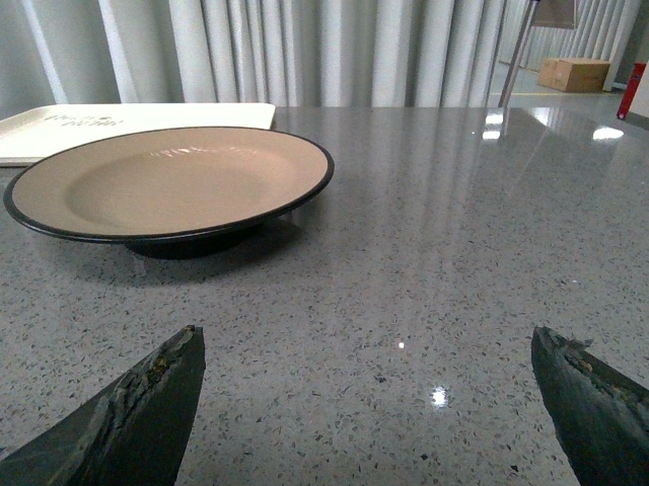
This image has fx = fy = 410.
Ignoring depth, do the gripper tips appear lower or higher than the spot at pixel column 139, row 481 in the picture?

higher

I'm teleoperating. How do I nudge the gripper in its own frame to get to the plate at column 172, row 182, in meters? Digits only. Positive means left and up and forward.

(+0.141, -0.056, +0.255)

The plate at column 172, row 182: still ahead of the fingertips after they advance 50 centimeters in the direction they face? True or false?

false

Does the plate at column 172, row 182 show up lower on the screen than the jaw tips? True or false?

false

